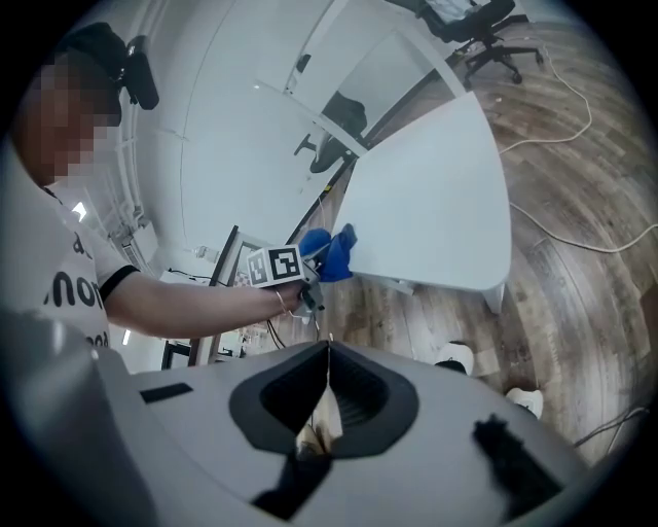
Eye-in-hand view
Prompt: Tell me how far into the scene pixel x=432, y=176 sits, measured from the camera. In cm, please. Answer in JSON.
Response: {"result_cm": 20.2}

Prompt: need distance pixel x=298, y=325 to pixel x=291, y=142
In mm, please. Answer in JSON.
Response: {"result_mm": 2027}

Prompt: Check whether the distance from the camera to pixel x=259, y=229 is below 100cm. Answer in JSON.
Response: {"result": false}

